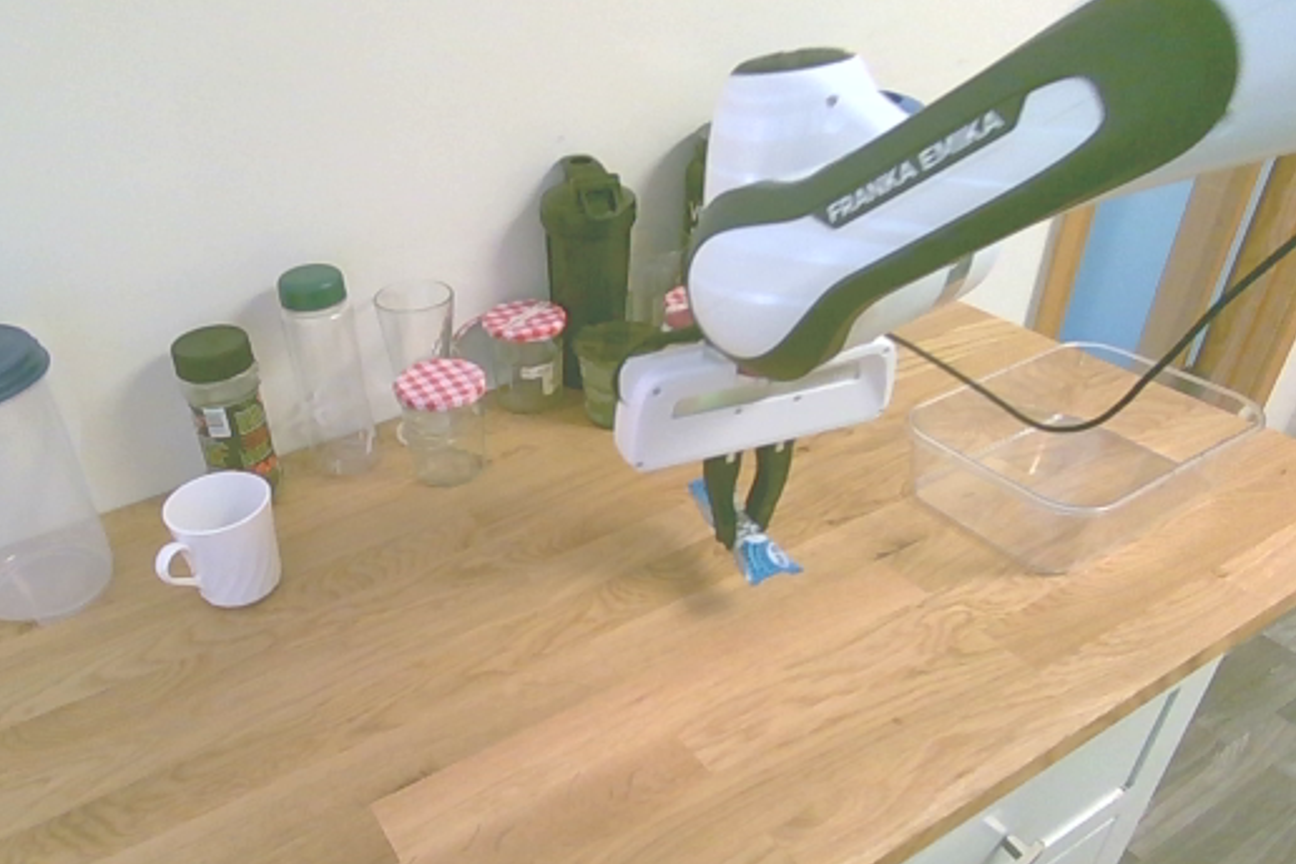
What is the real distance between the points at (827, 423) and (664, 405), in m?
0.13
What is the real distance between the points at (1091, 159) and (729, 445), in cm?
34.4
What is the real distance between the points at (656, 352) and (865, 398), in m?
0.17
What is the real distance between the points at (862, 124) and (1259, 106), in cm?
21.4
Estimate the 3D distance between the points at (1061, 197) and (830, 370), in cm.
30.8
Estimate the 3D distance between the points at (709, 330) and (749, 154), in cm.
12.3
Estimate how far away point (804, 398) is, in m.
0.68
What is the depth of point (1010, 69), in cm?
36.2
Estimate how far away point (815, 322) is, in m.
0.46
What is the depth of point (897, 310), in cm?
49.5
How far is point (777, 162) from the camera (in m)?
0.55
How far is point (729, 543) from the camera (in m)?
0.75
